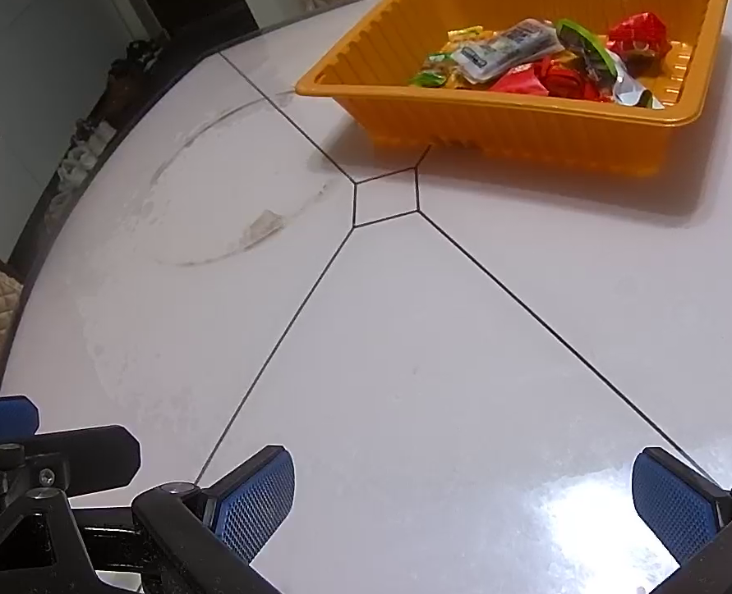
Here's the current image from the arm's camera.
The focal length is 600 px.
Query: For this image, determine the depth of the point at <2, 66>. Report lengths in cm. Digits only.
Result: 207.6
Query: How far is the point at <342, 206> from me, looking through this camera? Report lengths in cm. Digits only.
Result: 43.0
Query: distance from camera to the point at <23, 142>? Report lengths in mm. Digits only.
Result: 2190
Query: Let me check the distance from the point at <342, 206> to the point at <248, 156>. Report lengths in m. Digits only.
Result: 0.138
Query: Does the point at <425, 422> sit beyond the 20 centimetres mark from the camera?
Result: Yes
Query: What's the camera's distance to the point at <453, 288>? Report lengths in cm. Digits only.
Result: 34.8
